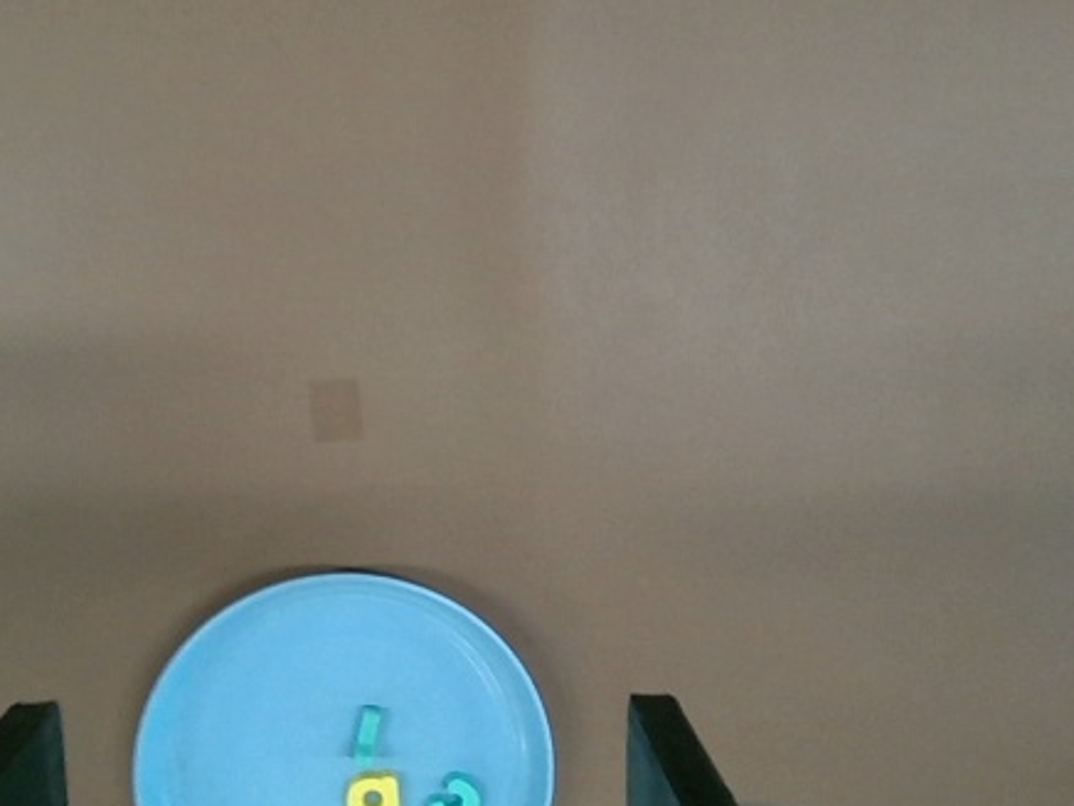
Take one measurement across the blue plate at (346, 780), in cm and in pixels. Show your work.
True size ≈ 19.9 cm
Edges: (136, 757), (553, 757)
Apparent size = 553 - 136 = 417 px
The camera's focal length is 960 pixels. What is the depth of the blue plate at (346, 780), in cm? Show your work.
Depth = focal length × true size / apparent size = 960 × 19.9 / 417 = 45.8 cm
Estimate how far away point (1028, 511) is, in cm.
48.4
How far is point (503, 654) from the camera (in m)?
0.46
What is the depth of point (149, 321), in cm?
46.0
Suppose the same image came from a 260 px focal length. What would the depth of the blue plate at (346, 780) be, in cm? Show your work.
Depth = focal length × true size / apparent size = 260 × 19.9 / 417 = 12.4 cm
